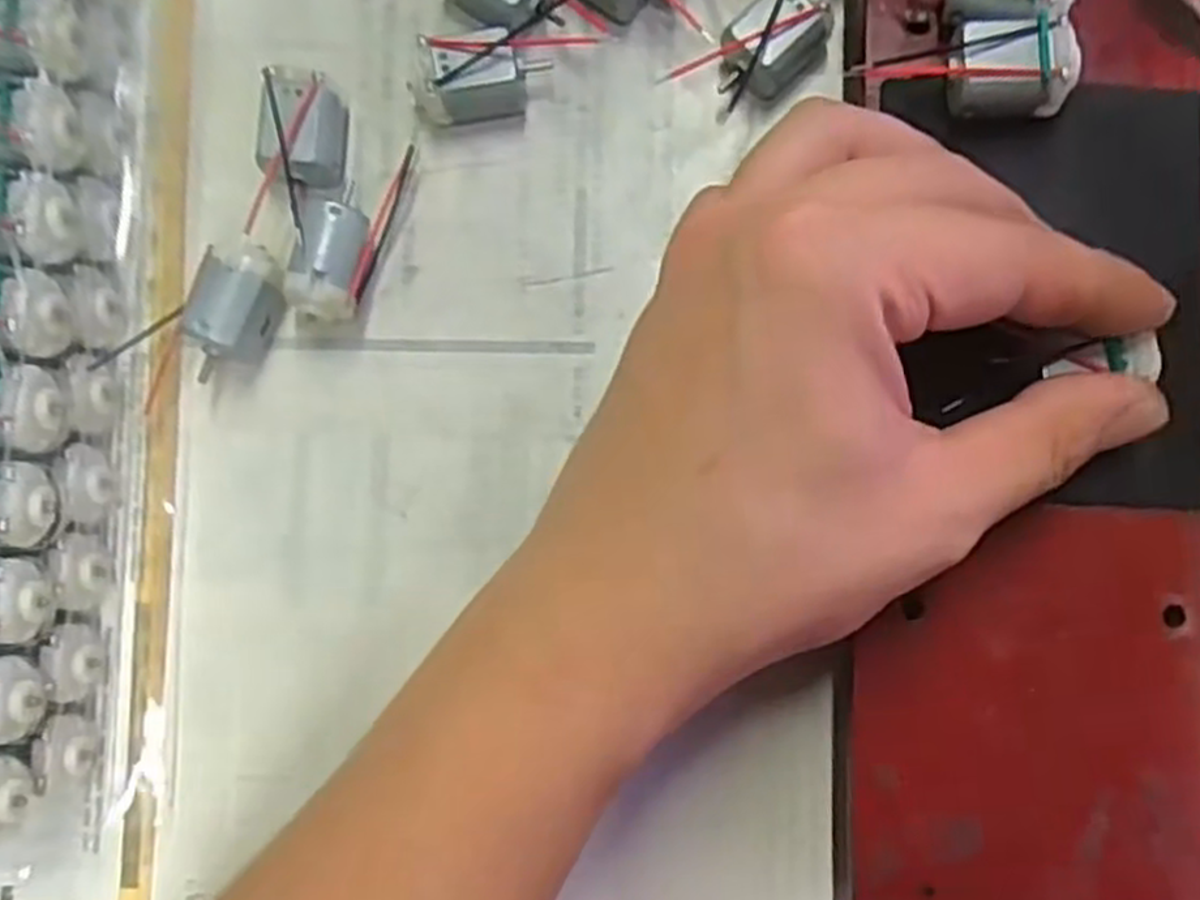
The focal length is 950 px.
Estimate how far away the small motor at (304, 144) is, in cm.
24.0
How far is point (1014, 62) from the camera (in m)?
0.21
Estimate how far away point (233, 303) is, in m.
0.23
